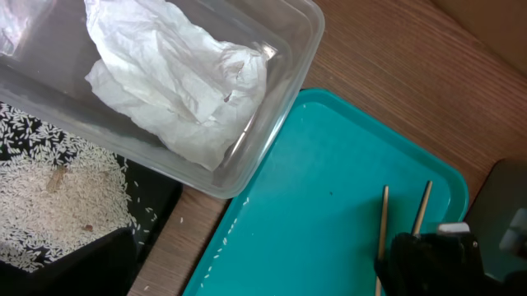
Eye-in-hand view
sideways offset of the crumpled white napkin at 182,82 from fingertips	76 mm left
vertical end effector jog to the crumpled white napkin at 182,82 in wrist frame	18 mm up
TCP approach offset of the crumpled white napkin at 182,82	180 mm
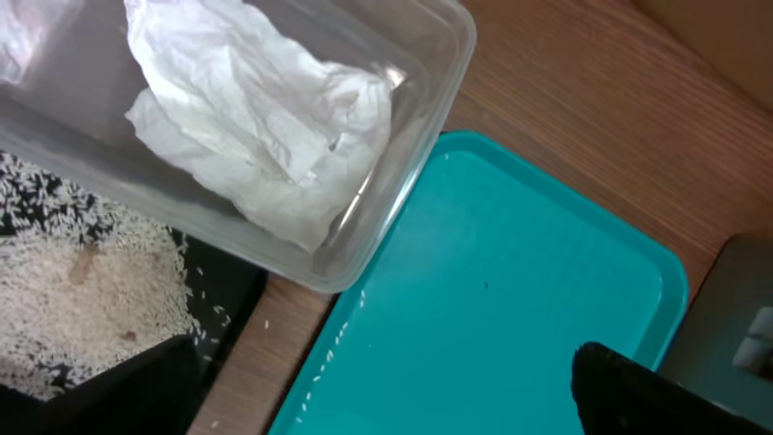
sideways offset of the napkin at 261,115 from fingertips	80 mm left
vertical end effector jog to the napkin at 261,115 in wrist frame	22 mm up
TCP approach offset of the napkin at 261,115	182 mm
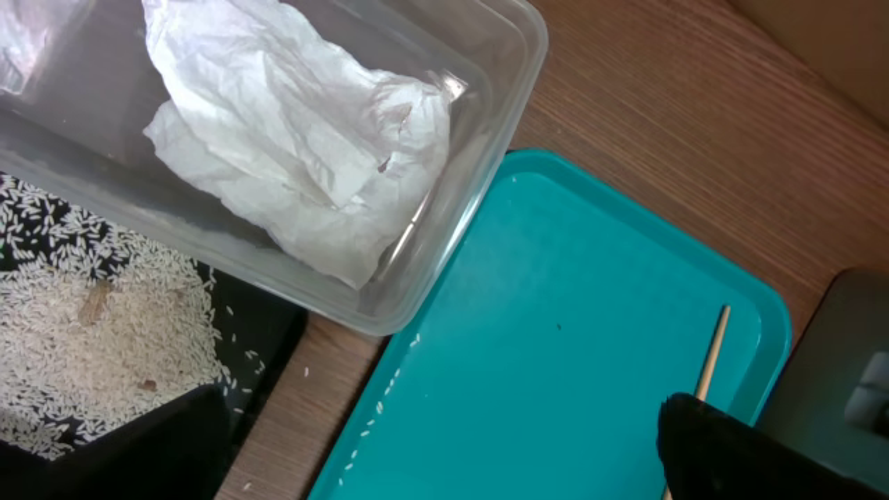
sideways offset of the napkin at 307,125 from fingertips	76 mm left
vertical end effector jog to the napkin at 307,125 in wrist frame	25 mm up
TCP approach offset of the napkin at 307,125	184 mm
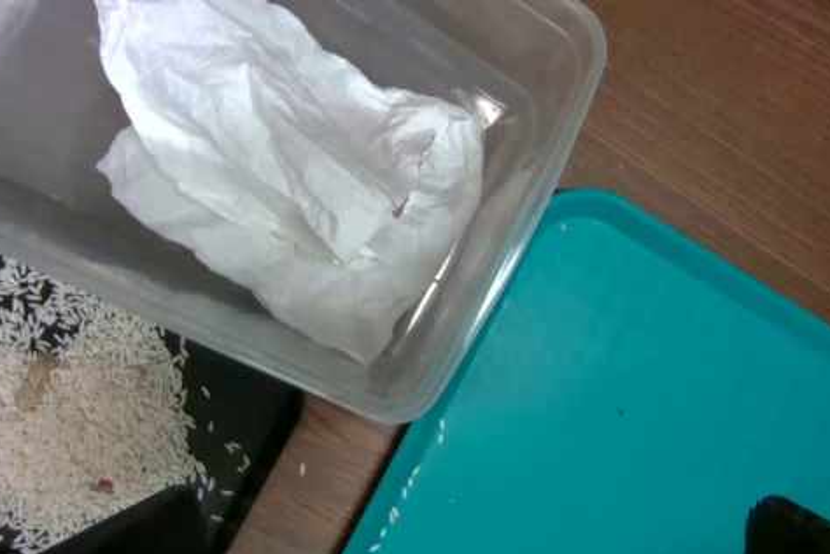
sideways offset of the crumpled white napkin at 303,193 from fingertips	76 mm left
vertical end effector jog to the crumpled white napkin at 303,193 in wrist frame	11 mm up
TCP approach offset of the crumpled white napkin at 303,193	177 mm
